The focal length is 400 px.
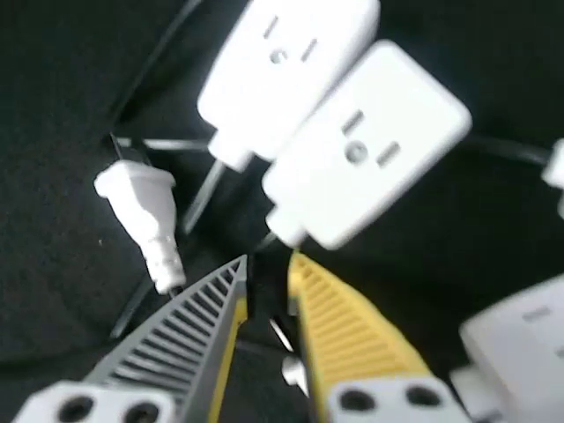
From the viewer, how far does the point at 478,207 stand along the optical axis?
0.367ft

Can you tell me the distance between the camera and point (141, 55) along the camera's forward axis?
0.129 m

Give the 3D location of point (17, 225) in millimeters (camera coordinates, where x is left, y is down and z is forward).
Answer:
(91, 6, 143)

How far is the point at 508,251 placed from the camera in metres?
0.111

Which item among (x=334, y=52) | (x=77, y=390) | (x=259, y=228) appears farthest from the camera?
(x=259, y=228)

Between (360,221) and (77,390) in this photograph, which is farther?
(360,221)

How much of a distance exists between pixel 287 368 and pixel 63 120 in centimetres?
11.0

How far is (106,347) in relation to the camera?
0.139 metres

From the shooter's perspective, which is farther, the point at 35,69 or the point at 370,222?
the point at 35,69

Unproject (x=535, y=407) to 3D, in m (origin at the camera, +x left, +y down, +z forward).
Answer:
(-0.059, 0.045, 0.089)

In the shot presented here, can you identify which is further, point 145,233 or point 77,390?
point 145,233

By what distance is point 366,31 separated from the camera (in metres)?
0.099

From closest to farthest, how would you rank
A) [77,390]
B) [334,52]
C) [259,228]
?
[77,390], [334,52], [259,228]

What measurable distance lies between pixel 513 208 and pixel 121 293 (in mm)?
124

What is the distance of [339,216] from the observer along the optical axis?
3.94 inches

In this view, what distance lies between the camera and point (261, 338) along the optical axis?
0.127m

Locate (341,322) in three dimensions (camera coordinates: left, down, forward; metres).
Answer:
(-0.016, 0.027, 0.093)

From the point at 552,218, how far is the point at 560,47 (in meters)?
0.045

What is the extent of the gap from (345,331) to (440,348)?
4.3cm

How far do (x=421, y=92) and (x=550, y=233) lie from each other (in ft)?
0.180

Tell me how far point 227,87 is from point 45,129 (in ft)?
0.246

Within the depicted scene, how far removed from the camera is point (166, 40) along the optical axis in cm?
12.7

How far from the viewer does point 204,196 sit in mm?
122
